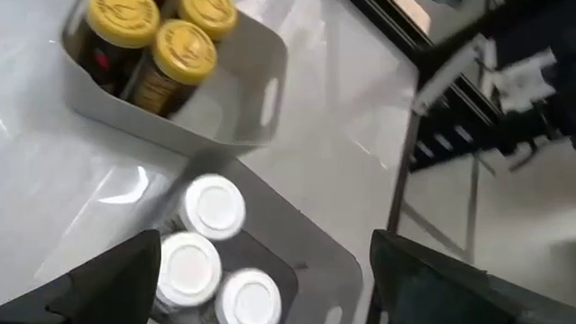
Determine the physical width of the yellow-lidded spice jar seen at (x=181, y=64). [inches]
roughly 1.6 inches
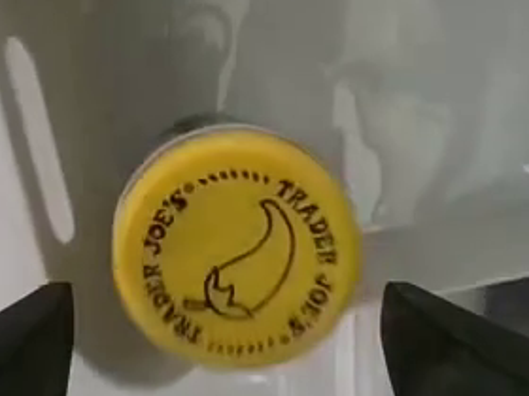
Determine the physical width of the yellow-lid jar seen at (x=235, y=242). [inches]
roughly 1.9 inches
